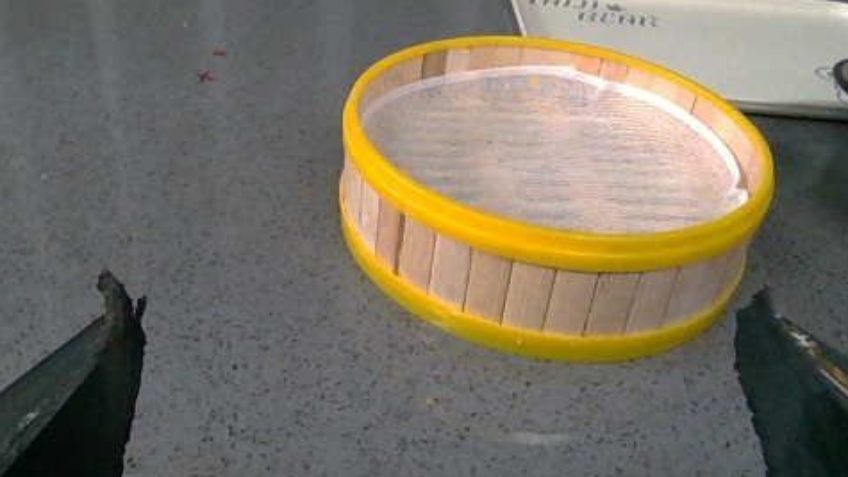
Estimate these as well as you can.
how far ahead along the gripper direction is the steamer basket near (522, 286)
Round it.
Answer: 6 inches
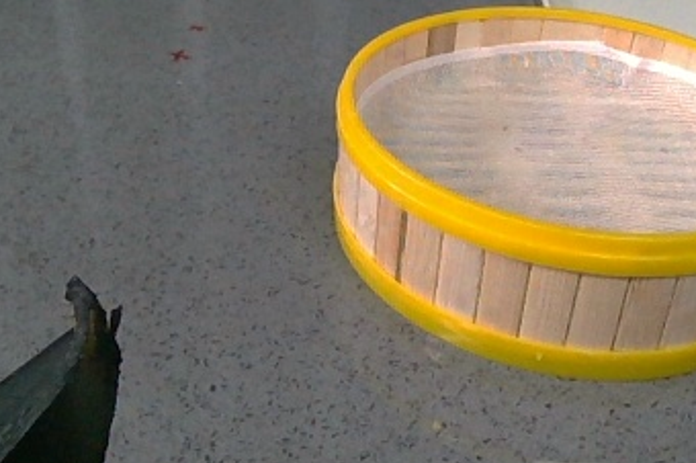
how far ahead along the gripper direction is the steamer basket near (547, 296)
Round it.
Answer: 6 inches
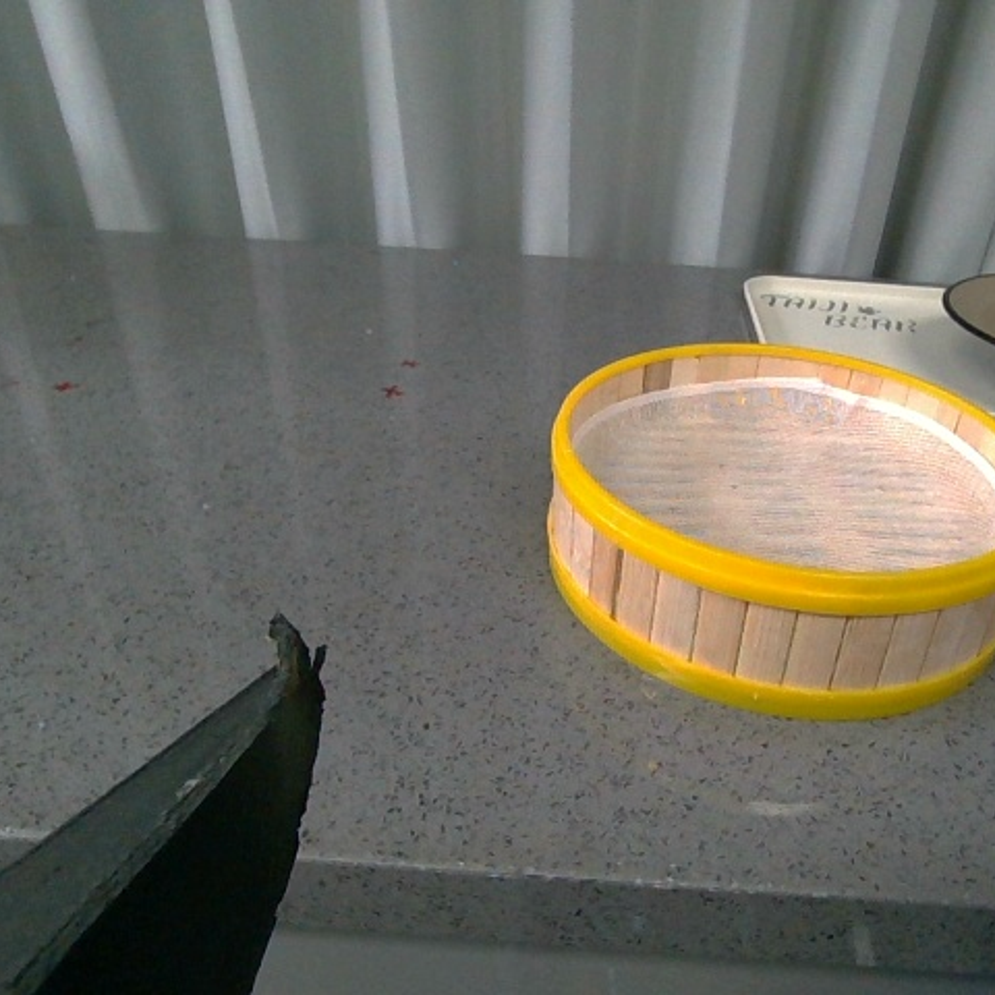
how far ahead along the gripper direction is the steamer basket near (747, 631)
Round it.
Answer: 6 inches
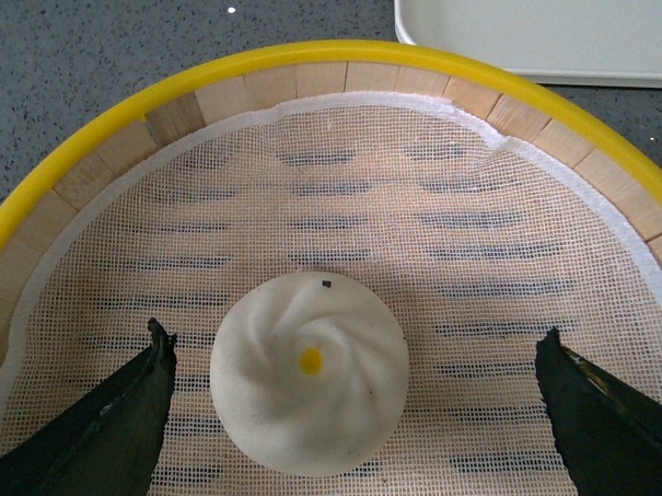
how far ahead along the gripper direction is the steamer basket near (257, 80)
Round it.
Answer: 3 inches
